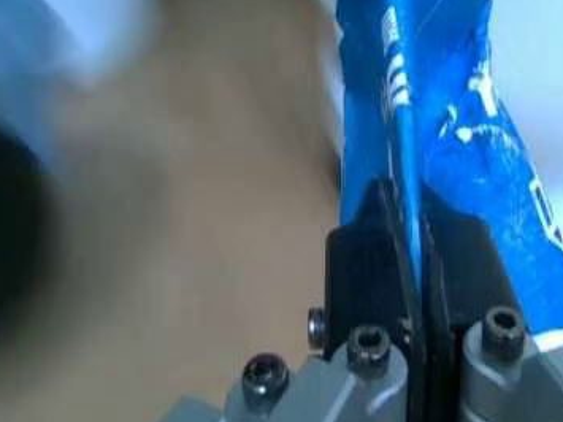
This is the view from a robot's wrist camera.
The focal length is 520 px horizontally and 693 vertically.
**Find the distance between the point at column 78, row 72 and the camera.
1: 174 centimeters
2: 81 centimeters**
2

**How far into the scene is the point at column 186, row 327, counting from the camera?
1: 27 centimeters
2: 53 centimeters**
2

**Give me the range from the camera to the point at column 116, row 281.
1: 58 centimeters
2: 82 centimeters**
1

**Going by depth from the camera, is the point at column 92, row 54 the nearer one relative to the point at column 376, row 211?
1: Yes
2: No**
2

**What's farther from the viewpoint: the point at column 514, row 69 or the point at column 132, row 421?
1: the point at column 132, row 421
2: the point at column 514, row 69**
1

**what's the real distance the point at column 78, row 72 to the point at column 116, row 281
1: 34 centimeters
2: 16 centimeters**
1

